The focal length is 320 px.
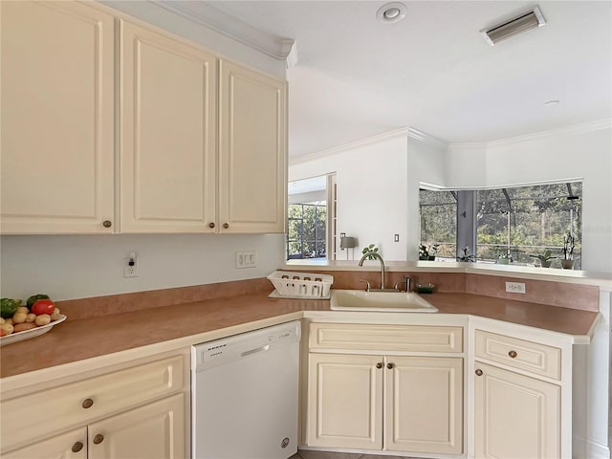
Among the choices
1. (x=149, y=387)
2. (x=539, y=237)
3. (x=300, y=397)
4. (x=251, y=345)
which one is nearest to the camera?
(x=149, y=387)

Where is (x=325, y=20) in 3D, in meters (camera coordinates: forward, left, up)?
(2.00, -0.12, 1.30)

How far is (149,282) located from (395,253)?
3409mm

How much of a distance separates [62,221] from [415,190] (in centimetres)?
405

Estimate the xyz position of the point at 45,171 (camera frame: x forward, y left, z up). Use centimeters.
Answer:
(126, 102, 23)

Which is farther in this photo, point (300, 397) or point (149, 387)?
point (300, 397)

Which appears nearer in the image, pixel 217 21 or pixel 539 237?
pixel 217 21

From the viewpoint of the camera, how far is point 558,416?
142 cm

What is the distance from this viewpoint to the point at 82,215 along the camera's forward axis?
1342 mm

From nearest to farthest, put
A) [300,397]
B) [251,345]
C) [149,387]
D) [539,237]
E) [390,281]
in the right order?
[149,387] → [251,345] → [300,397] → [390,281] → [539,237]

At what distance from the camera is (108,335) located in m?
1.31

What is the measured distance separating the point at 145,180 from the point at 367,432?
1734 millimetres

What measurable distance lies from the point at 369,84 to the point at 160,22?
5.92ft

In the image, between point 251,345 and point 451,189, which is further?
point 451,189

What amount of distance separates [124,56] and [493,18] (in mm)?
2119

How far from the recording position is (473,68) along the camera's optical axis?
2.63m

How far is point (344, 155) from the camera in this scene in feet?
17.1

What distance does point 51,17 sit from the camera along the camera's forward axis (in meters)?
1.27

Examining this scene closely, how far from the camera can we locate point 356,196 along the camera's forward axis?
16.5ft

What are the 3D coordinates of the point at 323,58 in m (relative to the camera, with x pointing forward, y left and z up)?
(2.47, -0.14, 1.31)

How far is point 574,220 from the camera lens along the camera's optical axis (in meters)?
4.25

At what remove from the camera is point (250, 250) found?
2.23 m

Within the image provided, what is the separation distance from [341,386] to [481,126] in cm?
383
